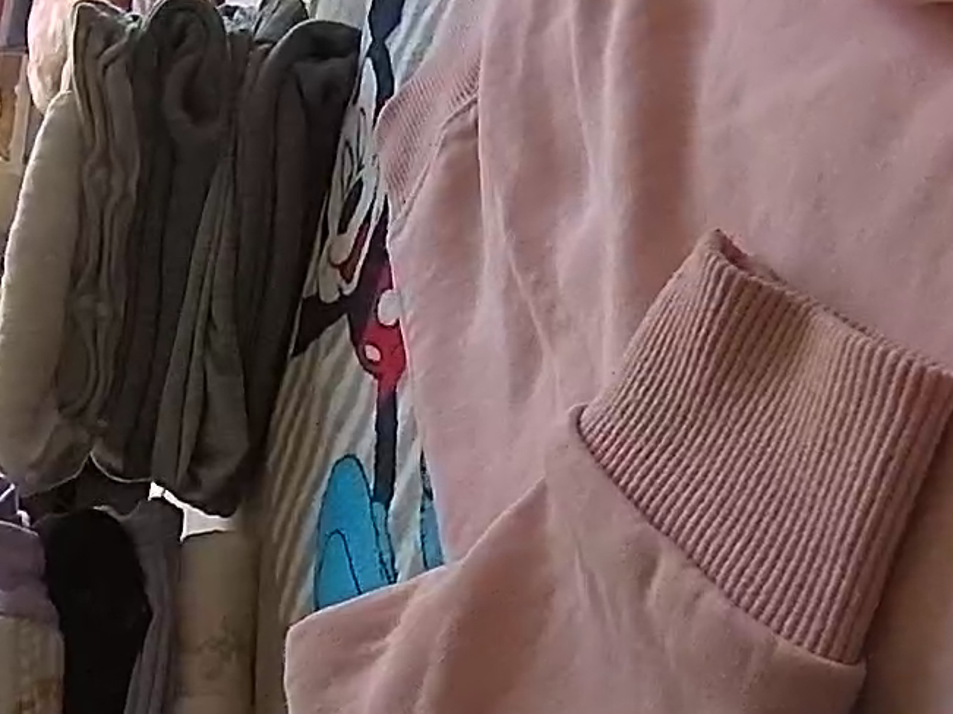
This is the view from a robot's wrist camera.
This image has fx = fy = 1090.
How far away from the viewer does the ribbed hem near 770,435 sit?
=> 15.4 cm.
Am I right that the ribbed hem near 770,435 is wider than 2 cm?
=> Yes.
